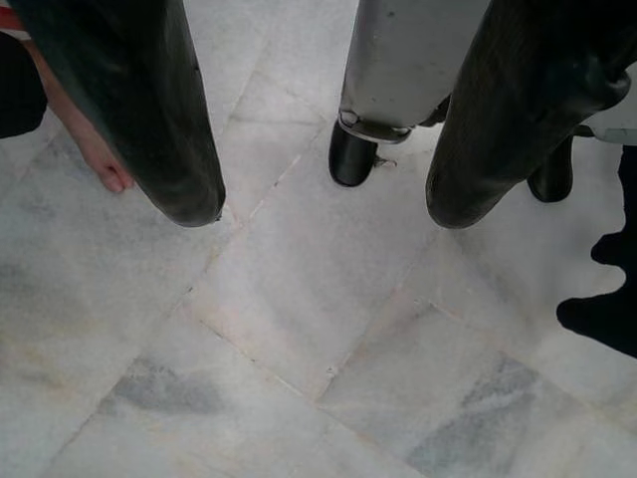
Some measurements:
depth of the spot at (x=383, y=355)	24.8 in.
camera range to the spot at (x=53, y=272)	24.1 in.
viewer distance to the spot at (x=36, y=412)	24.2 in.
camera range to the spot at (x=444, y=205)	3.8 in.
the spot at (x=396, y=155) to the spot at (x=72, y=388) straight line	24.6 in.
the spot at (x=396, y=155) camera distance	24.0 in.
